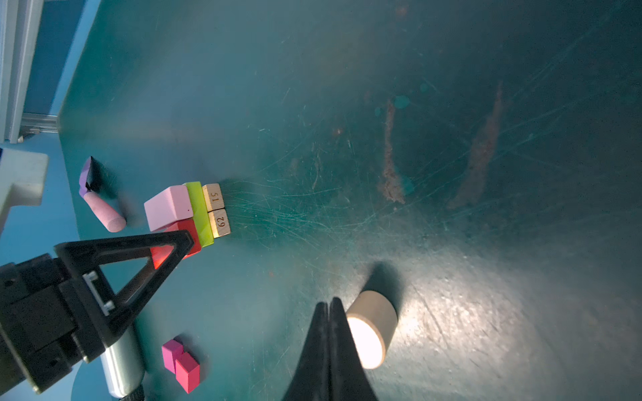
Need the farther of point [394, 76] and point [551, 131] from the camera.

point [394, 76]

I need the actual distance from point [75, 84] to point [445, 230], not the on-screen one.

around 732 millimeters

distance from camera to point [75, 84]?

around 481 millimeters

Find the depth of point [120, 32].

around 334 millimeters

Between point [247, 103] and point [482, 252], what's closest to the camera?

point [482, 252]

